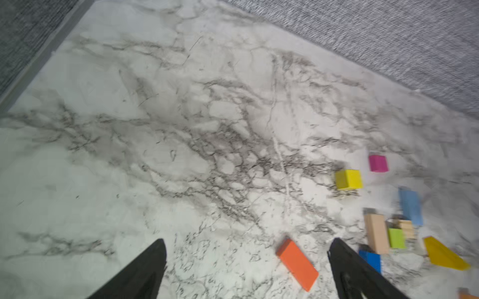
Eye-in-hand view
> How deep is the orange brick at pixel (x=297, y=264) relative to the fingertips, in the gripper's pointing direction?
~87 millimetres
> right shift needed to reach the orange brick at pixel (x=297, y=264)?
Yes
